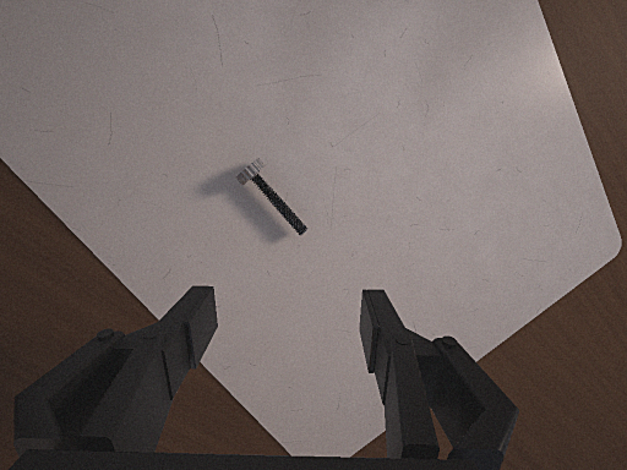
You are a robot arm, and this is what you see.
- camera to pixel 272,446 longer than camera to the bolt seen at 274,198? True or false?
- true
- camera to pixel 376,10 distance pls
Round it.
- 19 centimeters from the camera.
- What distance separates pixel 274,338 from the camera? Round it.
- About 22 centimeters.
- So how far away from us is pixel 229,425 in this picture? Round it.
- Around 23 centimeters.
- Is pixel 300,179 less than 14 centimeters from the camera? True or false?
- false
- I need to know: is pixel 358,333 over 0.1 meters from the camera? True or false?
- true
